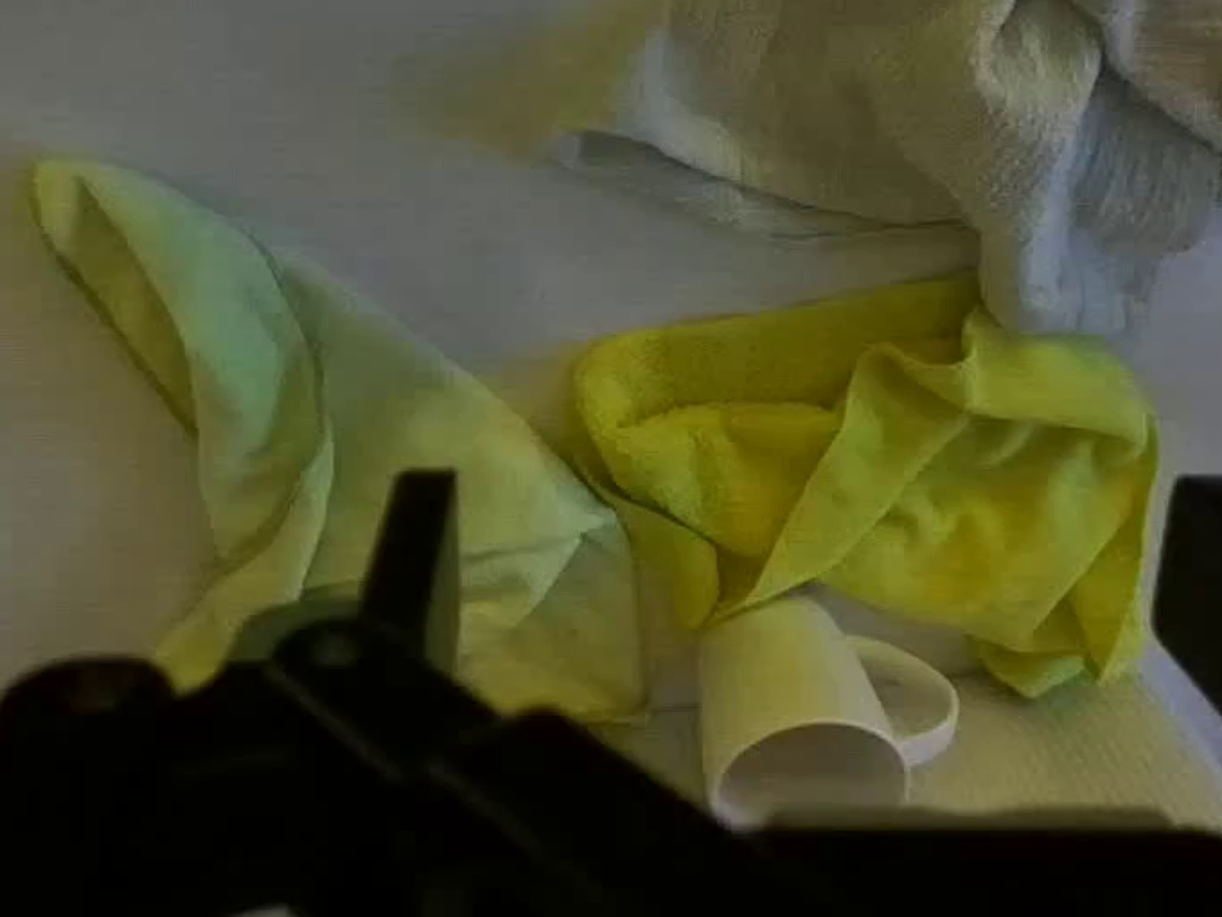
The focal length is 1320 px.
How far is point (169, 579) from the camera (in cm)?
59.8
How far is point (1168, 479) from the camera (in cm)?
59.7
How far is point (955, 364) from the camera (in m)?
0.538
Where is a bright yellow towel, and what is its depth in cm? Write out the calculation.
Position in the image: (890, 450)
Edge pixels: (593, 456), (1147, 497)
Apparent span = √((1147 - 593)² + (497 - 456)²) = 556 px
Physical span ≈ 24.5 cm
Depth = focal length · physical span / apparent span = 1320 · 24.5 / 556 = 58.2 cm
